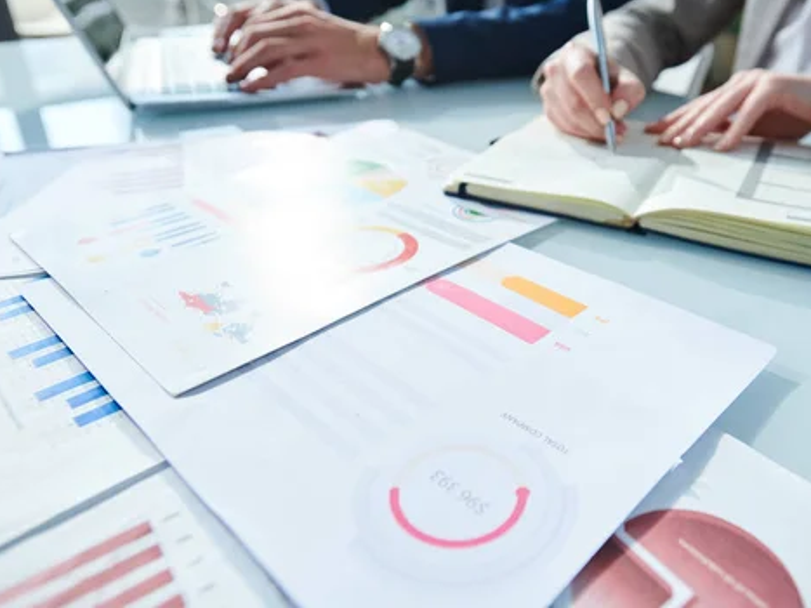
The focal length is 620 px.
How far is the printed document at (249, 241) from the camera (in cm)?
43.1
